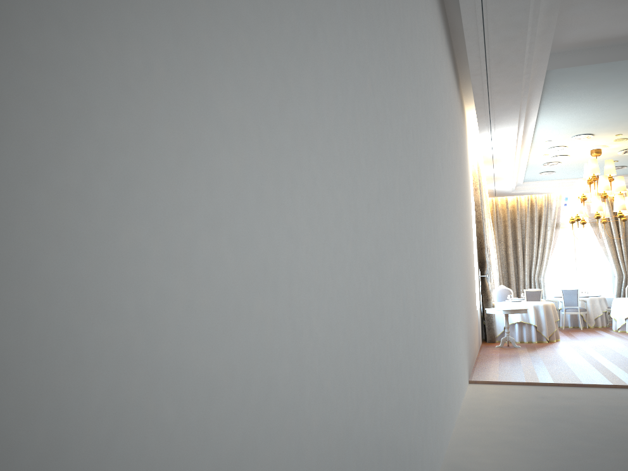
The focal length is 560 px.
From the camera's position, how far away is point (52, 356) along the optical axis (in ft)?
2.04

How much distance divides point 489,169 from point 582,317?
17.5ft

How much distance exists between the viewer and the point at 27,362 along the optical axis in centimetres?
59

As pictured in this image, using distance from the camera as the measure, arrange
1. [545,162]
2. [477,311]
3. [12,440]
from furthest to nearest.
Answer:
[545,162] > [477,311] > [12,440]

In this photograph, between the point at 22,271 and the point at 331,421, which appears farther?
the point at 331,421

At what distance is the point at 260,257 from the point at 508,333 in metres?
11.0

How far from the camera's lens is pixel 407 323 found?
2.90m

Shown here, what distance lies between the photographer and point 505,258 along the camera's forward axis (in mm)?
18099

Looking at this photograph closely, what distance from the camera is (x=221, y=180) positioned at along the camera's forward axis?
3.35 feet

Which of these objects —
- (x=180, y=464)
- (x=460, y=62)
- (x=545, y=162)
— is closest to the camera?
(x=180, y=464)

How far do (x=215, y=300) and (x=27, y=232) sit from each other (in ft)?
1.38

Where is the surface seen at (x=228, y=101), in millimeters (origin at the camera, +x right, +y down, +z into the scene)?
(-162, -253, 1062)

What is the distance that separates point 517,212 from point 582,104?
28.0 ft

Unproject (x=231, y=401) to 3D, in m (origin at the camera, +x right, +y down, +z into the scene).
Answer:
(-0.15, 0.30, 1.01)

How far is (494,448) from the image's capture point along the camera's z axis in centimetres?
440

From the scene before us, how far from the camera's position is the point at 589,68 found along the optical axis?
26.5 ft

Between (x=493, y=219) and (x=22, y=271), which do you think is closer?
(x=22, y=271)

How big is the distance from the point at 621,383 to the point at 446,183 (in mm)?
3591

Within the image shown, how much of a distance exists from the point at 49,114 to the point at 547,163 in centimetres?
1517

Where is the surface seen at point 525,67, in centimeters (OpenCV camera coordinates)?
(280, -223, 743)

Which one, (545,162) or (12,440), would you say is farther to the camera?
(545,162)

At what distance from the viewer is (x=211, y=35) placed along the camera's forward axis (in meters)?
1.01

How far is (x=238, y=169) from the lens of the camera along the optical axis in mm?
1089
